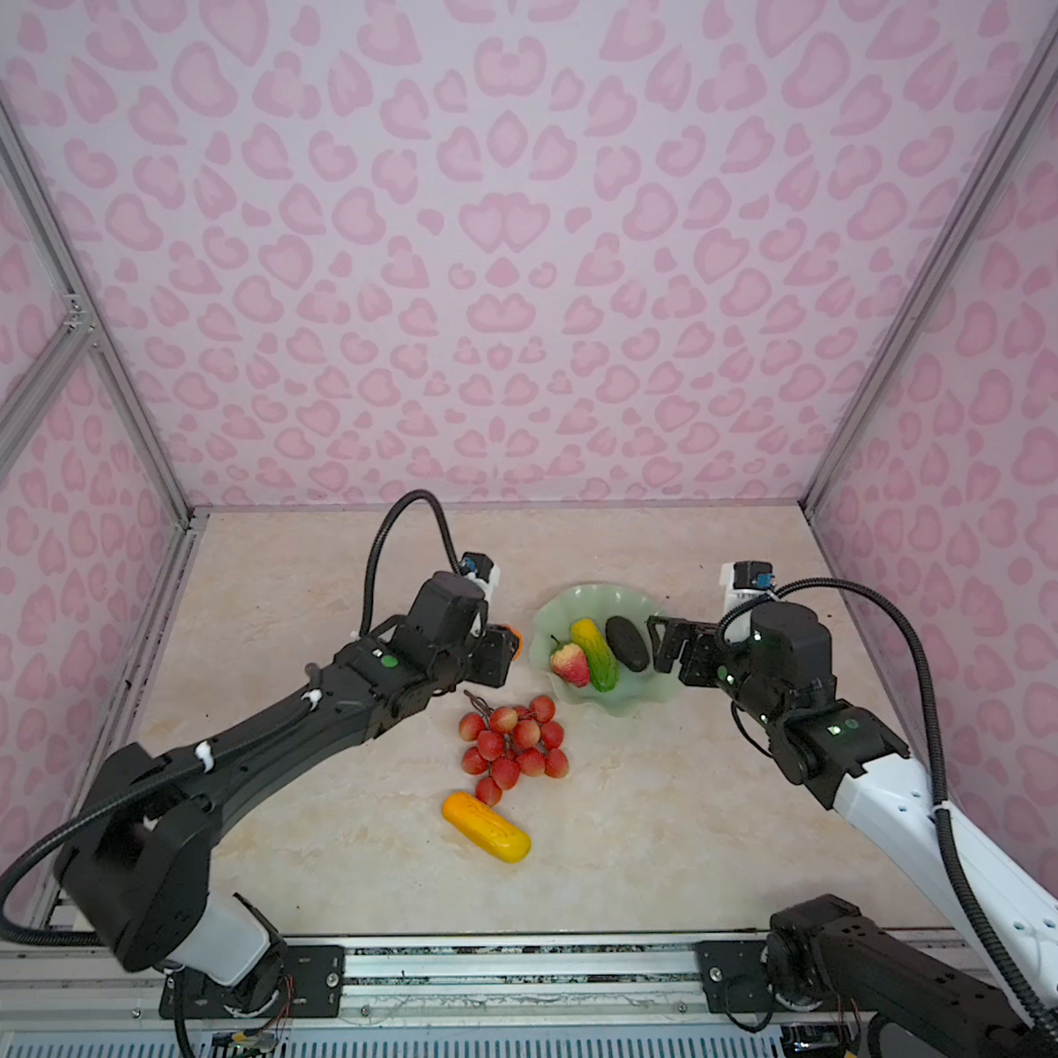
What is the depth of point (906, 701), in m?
1.025
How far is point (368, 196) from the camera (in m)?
0.867
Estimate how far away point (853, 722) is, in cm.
57.2
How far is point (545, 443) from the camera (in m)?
1.167
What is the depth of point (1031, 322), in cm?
80.4
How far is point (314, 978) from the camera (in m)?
0.743
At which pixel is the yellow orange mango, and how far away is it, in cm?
(485, 824), 82.9 cm
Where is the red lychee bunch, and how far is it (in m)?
(506, 744), 0.896 m
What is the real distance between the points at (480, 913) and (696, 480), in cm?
83.5
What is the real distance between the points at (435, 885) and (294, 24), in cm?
101.4
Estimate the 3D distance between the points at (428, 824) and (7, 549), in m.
0.637
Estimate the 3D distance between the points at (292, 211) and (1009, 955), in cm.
101.8
